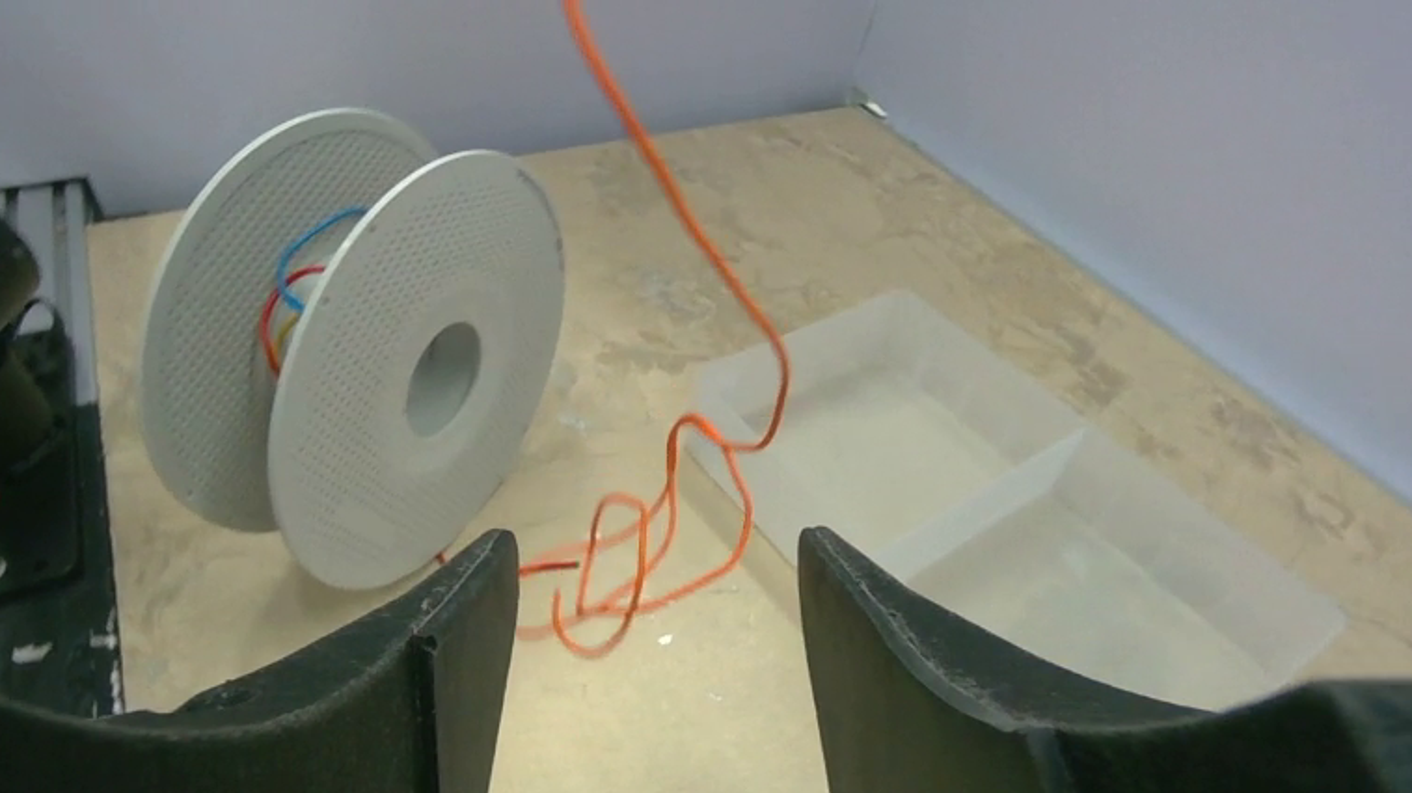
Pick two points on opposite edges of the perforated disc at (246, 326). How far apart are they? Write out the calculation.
True size ~ 16.7 cm
Endpoints: (175, 494), (340, 110)
Apparent size = sqrt((340 - 175)**2 + (494 - 110)**2) = 418 px
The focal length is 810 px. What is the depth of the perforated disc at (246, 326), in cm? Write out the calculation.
Distance from the camera = focal length * true size / apparent size = 810 * 16.7 / 418 = 32.4 cm
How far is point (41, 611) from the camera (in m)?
0.37
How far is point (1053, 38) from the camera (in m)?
0.67
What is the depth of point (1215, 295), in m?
0.61
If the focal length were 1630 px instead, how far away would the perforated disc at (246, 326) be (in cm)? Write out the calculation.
Distance from the camera = focal length * true size / apparent size = 1630 * 16.7 / 418 = 65.1 cm
